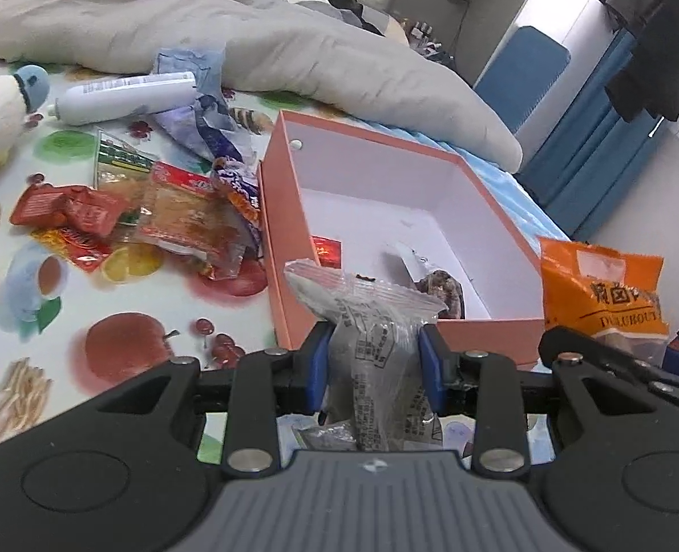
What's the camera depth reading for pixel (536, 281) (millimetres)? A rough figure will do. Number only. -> 493
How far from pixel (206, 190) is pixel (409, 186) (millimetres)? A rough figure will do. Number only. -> 318
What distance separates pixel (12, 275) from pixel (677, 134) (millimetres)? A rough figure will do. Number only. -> 2527
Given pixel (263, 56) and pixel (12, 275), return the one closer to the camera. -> pixel (12, 275)
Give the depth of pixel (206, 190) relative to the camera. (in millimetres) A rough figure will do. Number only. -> 533
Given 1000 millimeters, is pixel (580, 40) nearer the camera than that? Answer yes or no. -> no
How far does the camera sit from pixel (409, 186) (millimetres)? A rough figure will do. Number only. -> 666
